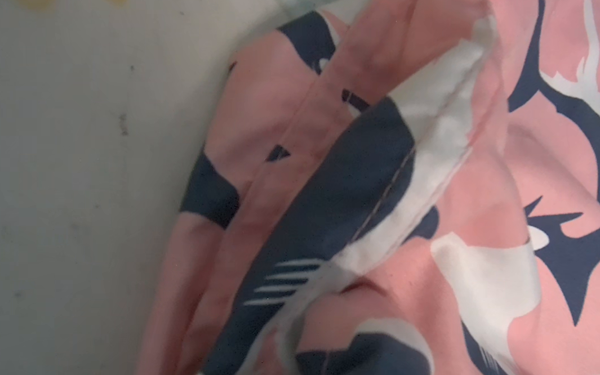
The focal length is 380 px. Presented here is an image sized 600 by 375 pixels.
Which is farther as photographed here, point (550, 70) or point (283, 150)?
point (550, 70)

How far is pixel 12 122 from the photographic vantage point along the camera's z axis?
0.278 ft

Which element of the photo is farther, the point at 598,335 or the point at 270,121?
the point at 598,335

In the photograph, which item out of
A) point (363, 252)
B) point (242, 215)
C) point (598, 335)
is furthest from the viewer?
point (598, 335)

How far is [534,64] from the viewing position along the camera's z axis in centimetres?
14.7

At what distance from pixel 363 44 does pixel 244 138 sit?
4.4 cm

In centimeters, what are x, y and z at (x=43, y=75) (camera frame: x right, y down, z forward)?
(-5.1, -2.0, 8.8)

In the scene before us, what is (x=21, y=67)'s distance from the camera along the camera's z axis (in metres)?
0.086

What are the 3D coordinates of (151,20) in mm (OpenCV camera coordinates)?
(-33, -35, 98)

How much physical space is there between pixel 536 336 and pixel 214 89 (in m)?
0.138

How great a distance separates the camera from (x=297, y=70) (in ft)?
0.351

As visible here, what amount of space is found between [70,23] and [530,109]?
0.489 ft

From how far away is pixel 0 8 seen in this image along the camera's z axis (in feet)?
0.282

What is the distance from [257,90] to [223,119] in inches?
0.44

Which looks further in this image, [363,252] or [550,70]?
[550,70]

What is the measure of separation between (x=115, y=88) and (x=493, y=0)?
11.4 centimetres

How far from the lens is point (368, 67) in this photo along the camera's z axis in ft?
0.357

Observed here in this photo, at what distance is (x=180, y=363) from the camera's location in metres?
0.086

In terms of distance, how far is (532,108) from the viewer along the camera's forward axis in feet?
0.475

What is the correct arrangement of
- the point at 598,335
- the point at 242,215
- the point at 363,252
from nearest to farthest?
the point at 363,252
the point at 242,215
the point at 598,335

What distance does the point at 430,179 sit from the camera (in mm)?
80

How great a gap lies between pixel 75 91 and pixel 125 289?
1.61 inches

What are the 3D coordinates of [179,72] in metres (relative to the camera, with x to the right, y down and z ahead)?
(-0.028, -0.025, 0.100)
